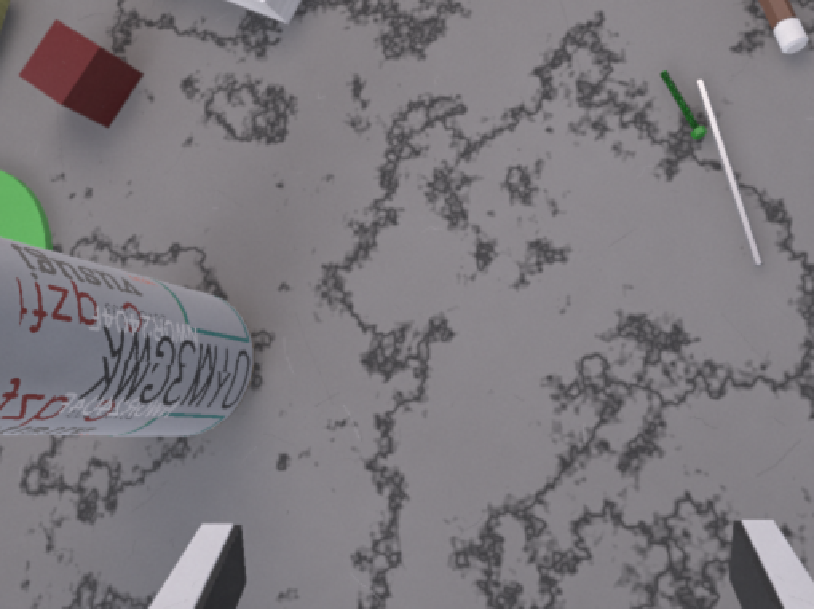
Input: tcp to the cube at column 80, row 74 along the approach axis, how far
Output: 21.6 centimetres
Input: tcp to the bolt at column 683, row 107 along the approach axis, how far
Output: 16.7 centimetres
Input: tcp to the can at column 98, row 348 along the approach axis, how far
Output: 9.4 centimetres
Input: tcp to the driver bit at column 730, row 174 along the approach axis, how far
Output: 15.3 centimetres
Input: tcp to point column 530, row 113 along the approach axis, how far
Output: 18.5 centimetres
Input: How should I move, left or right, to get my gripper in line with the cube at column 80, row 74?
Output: Left
